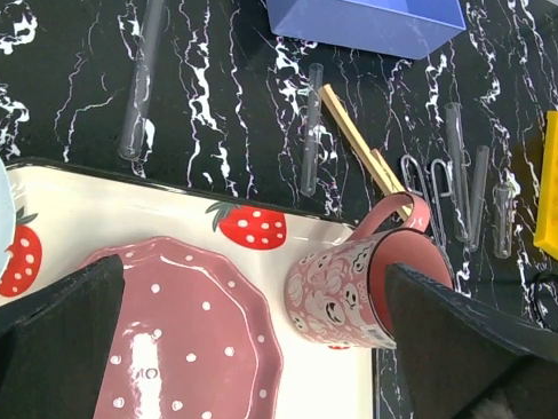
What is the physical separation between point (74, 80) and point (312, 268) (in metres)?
0.251

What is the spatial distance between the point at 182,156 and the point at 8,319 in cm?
31.5

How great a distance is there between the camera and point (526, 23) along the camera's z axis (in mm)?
749

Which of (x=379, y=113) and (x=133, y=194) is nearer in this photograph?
(x=133, y=194)

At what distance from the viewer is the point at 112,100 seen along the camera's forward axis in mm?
374

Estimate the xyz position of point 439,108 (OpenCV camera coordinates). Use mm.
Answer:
(207, -131, 584)

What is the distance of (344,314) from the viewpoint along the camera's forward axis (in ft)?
1.075

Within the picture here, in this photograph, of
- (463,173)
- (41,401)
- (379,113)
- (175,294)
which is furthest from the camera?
(463,173)

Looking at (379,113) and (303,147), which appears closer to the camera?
(303,147)

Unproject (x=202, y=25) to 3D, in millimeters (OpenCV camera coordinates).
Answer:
(-75, -181, 437)

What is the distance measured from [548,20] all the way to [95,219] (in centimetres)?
82.8

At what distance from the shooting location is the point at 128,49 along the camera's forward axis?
39.2 centimetres

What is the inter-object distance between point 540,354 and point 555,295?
0.630 meters

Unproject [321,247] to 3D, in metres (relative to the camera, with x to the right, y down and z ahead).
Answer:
(0.041, 0.037, 0.434)

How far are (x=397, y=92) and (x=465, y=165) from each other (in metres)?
0.133

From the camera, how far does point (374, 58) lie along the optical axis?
54.6cm

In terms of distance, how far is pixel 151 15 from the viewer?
16.20 inches

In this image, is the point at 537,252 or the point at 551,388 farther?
the point at 537,252

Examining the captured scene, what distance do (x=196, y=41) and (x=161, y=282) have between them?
9.24 inches

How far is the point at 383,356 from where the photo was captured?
447mm

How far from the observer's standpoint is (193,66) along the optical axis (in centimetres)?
42.1

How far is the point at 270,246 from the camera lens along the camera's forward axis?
0.409 meters

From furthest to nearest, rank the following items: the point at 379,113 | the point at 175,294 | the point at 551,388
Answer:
the point at 379,113 > the point at 175,294 > the point at 551,388
